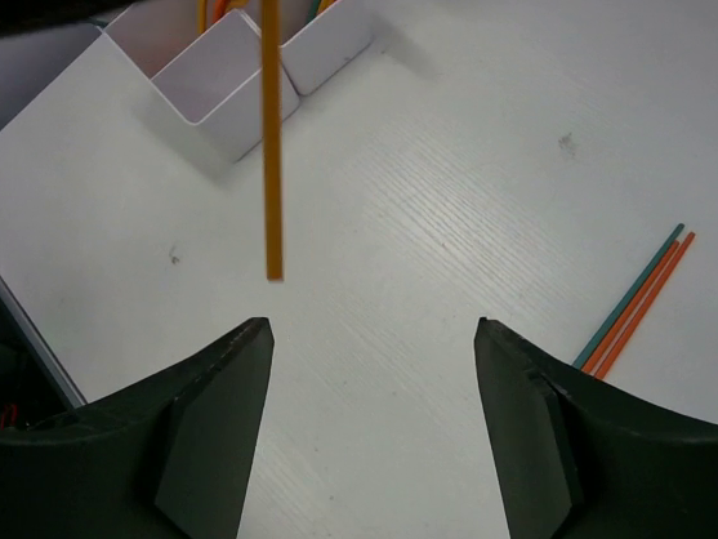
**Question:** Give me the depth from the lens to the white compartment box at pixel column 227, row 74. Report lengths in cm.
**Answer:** 45.1 centimetres

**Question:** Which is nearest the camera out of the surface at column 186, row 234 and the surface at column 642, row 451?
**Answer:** the surface at column 642, row 451

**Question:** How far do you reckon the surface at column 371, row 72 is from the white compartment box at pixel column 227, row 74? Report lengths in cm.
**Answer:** 13.2 centimetres

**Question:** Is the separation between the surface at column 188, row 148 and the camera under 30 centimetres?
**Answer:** no

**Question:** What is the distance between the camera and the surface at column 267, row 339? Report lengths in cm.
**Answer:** 15.1 centimetres

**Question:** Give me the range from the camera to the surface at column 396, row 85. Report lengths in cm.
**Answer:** 46.2 centimetres

